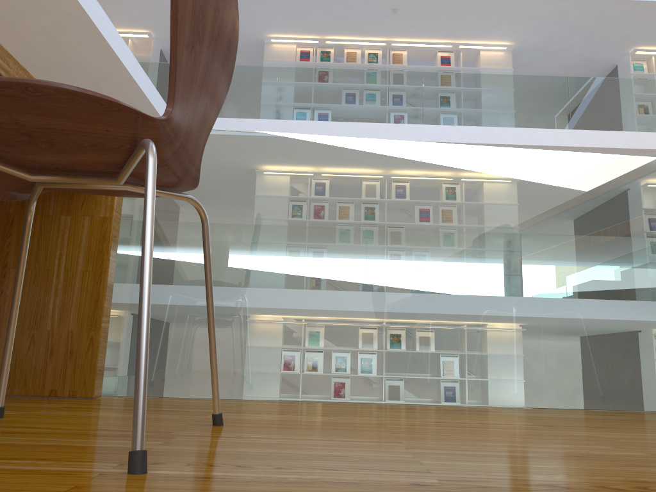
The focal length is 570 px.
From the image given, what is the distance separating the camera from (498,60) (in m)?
8.39

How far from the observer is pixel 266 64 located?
8343mm

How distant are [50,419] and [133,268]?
26.4 inches

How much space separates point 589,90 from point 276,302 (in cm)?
683

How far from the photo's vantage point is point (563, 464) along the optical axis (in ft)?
2.16

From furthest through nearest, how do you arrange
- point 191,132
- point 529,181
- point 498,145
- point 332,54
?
1. point 332,54
2. point 498,145
3. point 529,181
4. point 191,132

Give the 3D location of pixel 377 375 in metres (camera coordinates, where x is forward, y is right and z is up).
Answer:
(1.56, 0.13, -0.36)

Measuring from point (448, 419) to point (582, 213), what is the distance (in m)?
0.88

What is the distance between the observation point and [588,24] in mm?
7770

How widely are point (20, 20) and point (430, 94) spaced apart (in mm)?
4494

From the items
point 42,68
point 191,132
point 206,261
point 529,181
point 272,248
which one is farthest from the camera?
point 42,68

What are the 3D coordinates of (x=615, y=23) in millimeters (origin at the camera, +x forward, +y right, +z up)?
(7740, 3914, 3033)

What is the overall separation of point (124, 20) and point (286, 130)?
10.6 ft

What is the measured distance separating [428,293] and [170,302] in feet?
2.37

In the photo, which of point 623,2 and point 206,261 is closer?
point 206,261

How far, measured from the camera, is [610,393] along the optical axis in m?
1.61

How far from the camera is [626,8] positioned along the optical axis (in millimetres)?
7419

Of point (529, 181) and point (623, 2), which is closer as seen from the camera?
point (529, 181)

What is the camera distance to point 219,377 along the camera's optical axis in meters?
1.53

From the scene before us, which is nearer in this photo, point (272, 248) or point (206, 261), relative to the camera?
point (206, 261)

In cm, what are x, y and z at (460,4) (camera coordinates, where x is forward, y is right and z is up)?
(744, 174, 317)

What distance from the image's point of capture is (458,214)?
5.50ft

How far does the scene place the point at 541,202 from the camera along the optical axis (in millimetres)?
1706
